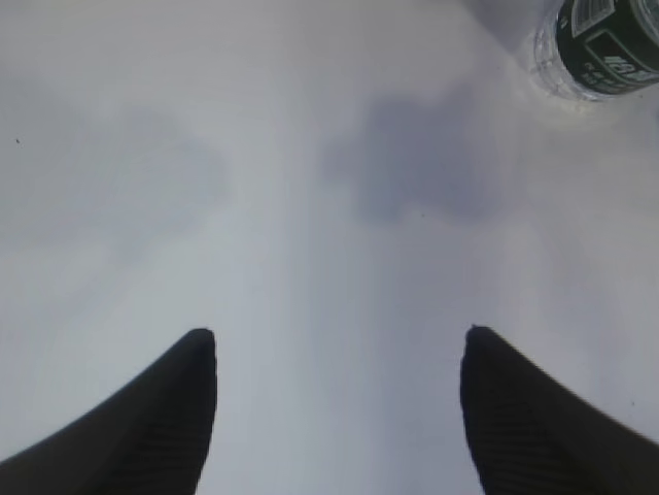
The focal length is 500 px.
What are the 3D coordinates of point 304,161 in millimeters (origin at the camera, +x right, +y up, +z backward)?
(-13, 36, -263)

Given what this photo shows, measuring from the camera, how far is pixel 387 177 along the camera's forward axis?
26.7 centimetres

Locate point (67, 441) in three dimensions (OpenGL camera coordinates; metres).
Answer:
(-0.038, -0.030, -0.074)

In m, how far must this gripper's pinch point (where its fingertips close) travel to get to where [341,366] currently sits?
0.15

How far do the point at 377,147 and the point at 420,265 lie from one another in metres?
0.07

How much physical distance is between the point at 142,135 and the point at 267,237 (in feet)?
0.26

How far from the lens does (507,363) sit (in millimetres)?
98

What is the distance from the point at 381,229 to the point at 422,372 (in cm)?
7.9

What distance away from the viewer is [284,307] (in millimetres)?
263

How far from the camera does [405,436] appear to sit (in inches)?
10.64

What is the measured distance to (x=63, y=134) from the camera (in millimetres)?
252

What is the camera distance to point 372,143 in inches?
10.46

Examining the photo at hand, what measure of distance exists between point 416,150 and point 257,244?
0.10m

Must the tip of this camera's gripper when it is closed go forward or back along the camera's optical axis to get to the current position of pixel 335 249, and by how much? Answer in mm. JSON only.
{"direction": "forward", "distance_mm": 145}

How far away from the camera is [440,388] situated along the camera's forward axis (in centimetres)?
27.1

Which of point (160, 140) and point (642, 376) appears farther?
point (642, 376)

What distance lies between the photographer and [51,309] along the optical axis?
253 mm

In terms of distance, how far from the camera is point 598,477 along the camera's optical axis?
0.07m

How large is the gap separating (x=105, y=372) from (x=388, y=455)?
0.15 metres

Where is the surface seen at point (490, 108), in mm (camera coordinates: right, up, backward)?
(86, 65, -271)

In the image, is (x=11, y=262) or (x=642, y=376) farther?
(x=642, y=376)

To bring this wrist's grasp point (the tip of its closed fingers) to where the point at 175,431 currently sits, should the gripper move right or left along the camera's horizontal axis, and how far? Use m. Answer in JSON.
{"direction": "left", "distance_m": 0.030}

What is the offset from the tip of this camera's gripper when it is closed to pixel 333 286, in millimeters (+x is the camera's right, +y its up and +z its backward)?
(0, 3, -145)

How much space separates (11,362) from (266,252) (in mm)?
135

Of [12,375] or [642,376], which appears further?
[642,376]
